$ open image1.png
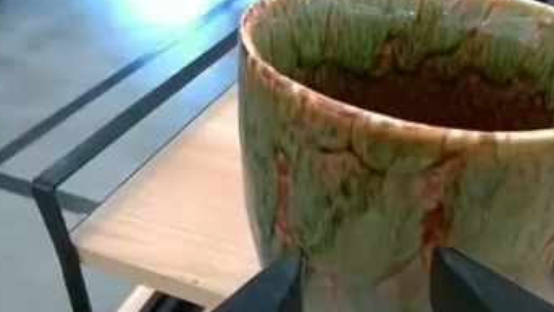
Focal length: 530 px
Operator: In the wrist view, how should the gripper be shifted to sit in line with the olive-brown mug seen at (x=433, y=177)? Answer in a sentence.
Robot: Go 0.5 in to the right and 0.9 in up.
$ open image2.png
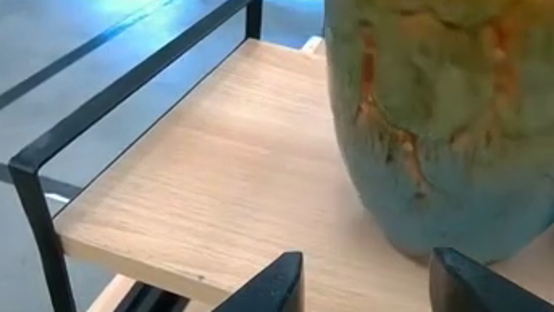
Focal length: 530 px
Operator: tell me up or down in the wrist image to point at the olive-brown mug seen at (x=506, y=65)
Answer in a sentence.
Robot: Shift up.
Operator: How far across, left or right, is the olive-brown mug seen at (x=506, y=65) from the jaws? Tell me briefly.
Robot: Should be 1.3 in to the right.
